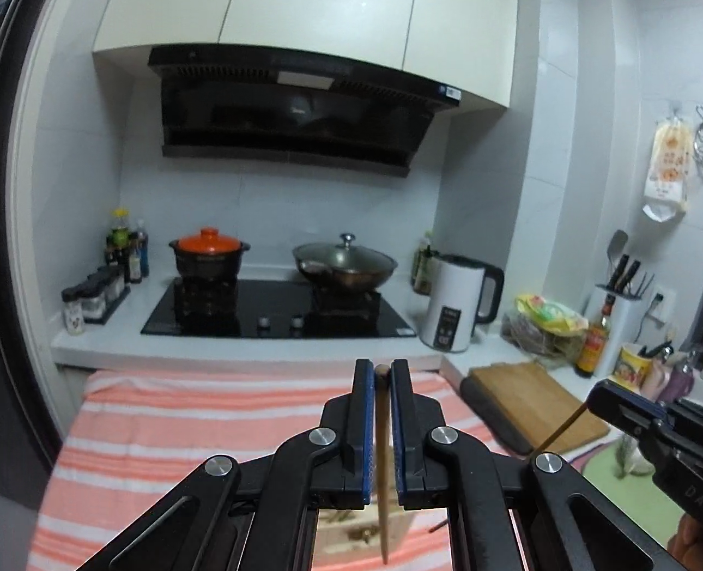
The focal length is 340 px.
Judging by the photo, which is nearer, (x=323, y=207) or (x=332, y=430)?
(x=332, y=430)

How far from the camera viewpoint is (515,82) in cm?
83.7

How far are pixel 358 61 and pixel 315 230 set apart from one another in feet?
2.135

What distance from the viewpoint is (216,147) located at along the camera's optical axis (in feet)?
3.376

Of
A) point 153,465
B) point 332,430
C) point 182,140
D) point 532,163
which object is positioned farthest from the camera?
point 182,140

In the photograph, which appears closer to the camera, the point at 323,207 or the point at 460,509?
the point at 460,509

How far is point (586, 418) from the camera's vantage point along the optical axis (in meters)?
0.554

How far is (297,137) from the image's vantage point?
0.993 metres

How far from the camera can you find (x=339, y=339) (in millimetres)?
862

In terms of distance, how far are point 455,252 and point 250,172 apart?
80.6 centimetres

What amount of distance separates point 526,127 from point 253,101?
0.820m

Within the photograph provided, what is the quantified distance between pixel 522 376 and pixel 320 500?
79.2 centimetres

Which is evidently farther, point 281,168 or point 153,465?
point 281,168

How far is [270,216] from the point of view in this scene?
1193mm

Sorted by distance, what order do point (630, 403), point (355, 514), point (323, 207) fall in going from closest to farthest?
point (630, 403), point (355, 514), point (323, 207)

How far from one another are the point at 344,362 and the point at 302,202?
2.205 feet

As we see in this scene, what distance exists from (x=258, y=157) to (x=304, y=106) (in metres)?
0.273

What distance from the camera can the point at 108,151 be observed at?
823 millimetres

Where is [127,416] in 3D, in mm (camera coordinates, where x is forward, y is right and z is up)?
(520, -448, -255)

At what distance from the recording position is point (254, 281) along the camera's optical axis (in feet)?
3.820

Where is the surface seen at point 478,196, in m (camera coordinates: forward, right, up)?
(1.071, 0.432, 0.308)

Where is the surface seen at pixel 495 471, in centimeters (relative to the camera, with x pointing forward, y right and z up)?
(7.0, 3.6, -4.7)

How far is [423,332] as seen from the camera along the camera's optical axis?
2.970 feet
